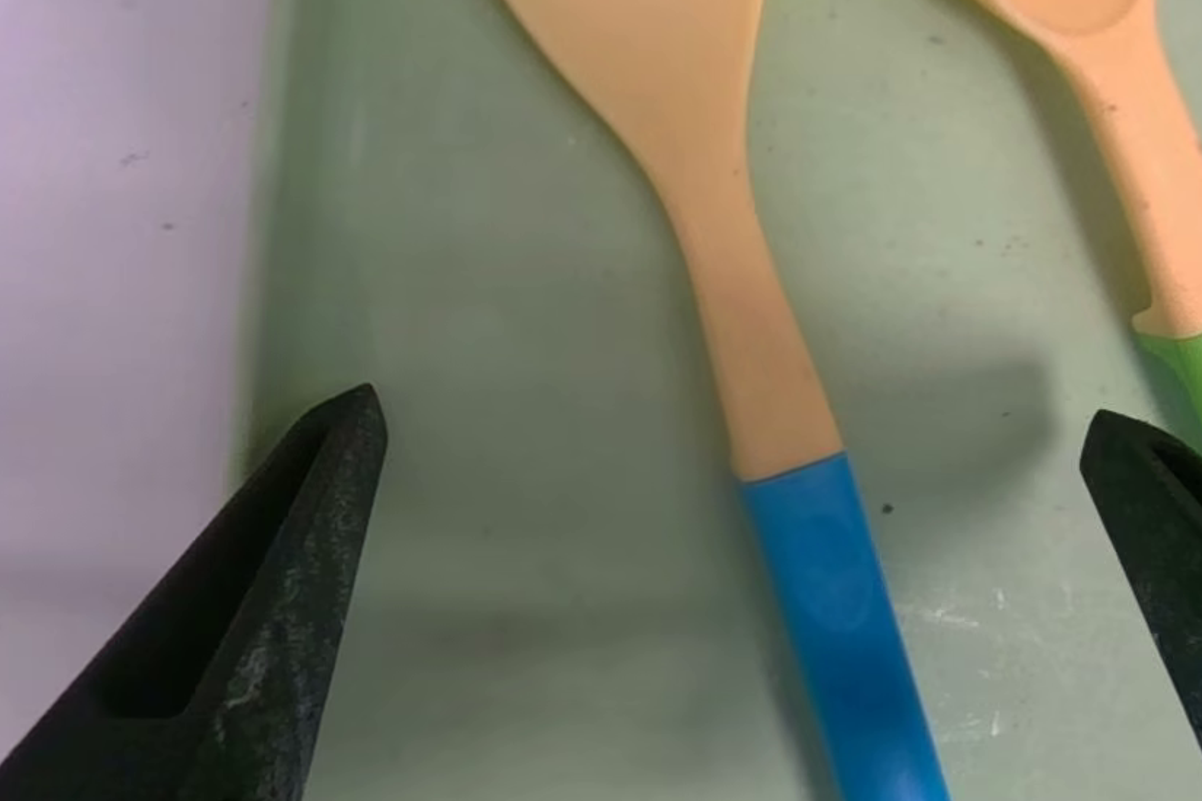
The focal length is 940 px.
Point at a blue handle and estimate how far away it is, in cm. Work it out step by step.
Location: (807, 507)
Edge pixels: (824, 735), (920, 704)
Apparent span = sqrt((920 - 824)**2 + (735 - 704)**2) = 101 px
True span ~ 1.3 cm
Depth = focal length * true span / apparent span = 940 * 1.3 / 101 = 12.1 cm
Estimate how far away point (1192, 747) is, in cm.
14.8
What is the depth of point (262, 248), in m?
0.121
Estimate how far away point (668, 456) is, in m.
0.131
